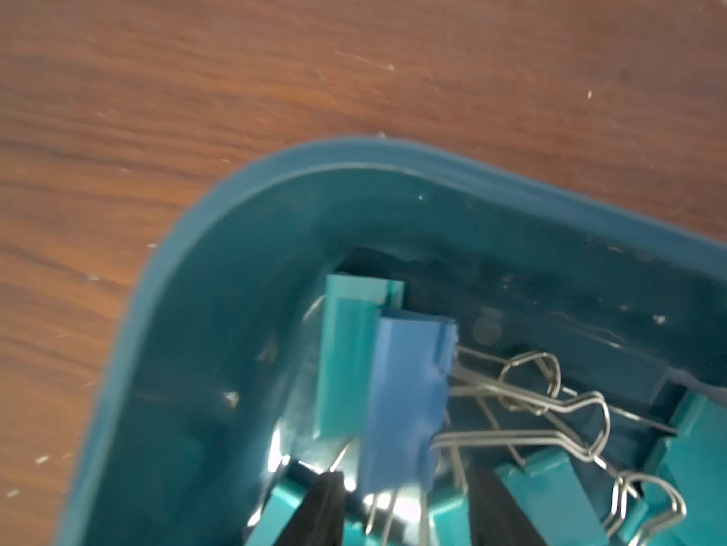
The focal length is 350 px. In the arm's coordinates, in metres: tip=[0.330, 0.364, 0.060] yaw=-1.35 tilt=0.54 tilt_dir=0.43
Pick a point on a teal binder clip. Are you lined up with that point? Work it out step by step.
Teal binder clip: at (356, 299)
Where the gripper would land: (406, 467)
Error right in the picture ≈ -0.016 m
Error up in the picture ≈ 0.051 m
Picture right, in the arm's axes = (cos(yaw), sin(yaw)) = (cos(-1.35), sin(-1.35)) = (0.219, -0.976)
Picture up, in the arm's axes = (-sin(yaw), cos(yaw)) = (0.976, 0.219)
Move = error right × picture right + error up × picture up = -0.016 × (0.219, -0.976) + 0.051 × (0.976, 0.219) = (0.046, 0.027) m
Goal = tip + move = (0.330, 0.364) + (0.046, 0.027) = (0.376, 0.391) m
Length of the move = √(0.046² + 0.027²) = 0.053 m
Lined up (within 0.02 m)? 0.053 ≥ 0.02, so no
